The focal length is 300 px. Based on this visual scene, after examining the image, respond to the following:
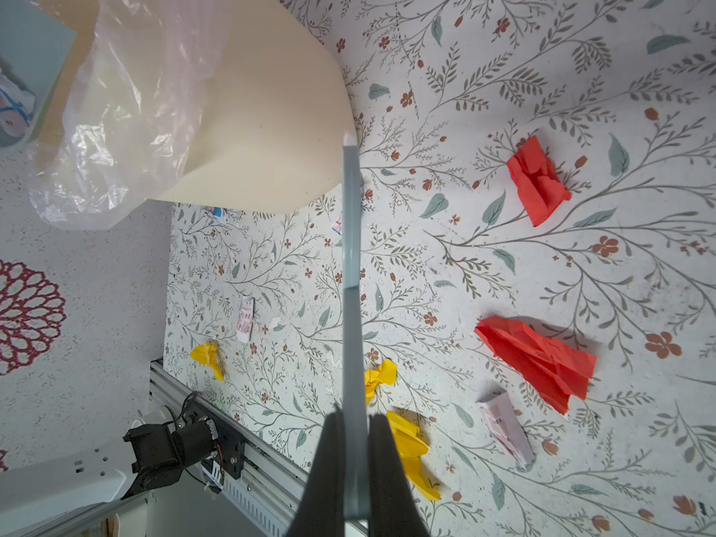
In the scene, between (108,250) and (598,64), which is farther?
(108,250)

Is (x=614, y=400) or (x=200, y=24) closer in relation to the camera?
(x=200, y=24)

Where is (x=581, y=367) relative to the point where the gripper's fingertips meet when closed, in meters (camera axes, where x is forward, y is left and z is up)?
(0.143, -0.178, -0.024)

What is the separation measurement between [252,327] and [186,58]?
0.41 meters

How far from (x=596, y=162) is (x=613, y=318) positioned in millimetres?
119

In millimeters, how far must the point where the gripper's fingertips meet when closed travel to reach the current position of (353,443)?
15

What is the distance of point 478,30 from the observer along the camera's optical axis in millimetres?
299

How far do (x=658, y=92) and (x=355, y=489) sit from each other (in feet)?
1.05

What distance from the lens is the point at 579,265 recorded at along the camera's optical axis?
250mm

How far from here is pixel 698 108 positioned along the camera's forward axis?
8.27 inches

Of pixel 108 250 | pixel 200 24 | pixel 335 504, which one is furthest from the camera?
pixel 108 250

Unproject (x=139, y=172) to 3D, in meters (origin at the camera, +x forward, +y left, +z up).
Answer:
(0.209, 0.153, 0.063)

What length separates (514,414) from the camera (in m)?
0.28

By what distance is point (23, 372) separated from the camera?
593mm

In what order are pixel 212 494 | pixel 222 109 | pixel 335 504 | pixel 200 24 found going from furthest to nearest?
pixel 212 494 > pixel 222 109 > pixel 200 24 > pixel 335 504

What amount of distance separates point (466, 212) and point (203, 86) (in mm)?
247

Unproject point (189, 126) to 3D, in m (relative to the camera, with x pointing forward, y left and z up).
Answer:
(0.208, 0.118, 0.093)

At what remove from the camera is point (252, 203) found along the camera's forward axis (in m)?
0.38

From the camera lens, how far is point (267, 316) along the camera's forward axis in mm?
496

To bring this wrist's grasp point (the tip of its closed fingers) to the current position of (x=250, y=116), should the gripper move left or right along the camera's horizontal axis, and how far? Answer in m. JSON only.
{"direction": "left", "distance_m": 0.088}

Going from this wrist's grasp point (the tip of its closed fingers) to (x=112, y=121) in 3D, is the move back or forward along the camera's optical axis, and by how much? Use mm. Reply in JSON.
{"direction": "forward", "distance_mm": 84}

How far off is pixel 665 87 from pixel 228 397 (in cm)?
67.9

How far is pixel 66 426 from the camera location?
2.156ft

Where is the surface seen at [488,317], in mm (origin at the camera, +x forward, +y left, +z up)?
(293, -127, -44)

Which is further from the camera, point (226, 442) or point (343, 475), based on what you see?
point (226, 442)

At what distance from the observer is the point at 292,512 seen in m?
0.46

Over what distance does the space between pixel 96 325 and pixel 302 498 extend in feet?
2.77
